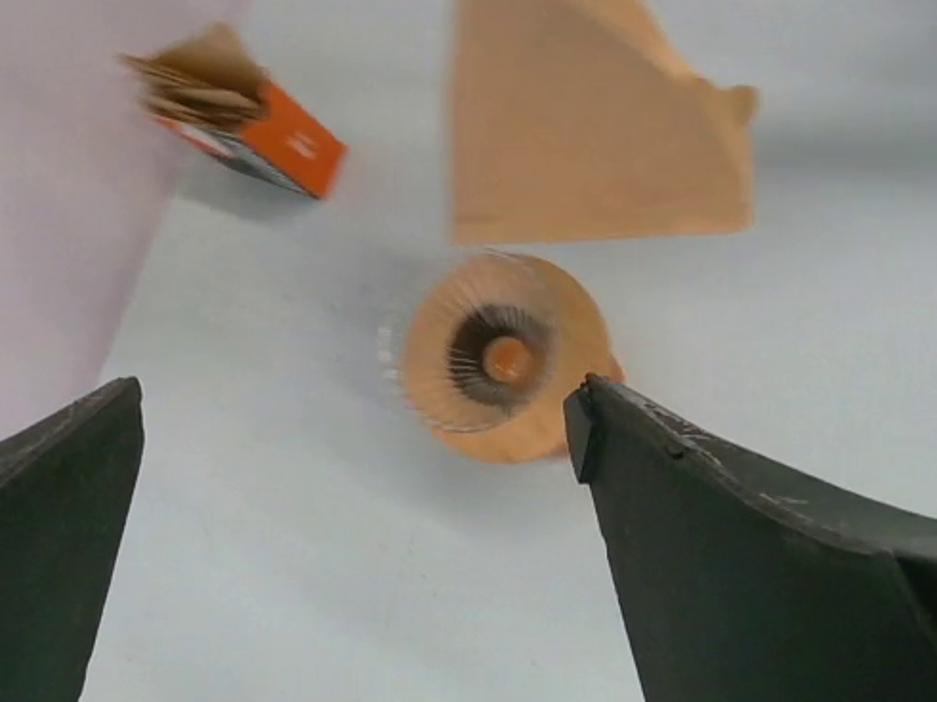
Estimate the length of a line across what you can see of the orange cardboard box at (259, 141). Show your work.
Physical size ~ 17.4 cm
Edge pixels: (171, 50), (314, 198)
Apparent size = sqrt((314 - 171)**2 + (198 - 50)**2) = 206 px
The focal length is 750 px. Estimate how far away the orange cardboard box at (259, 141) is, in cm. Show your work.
Depth = focal length * physical size / apparent size = 750 * 17.4 / 206 = 63.3 cm
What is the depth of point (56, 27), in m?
0.66
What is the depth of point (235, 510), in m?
0.66
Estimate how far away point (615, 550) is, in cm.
12.9
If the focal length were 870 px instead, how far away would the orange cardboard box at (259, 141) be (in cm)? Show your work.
Depth = focal length * physical size / apparent size = 870 * 17.4 / 206 = 73.5 cm
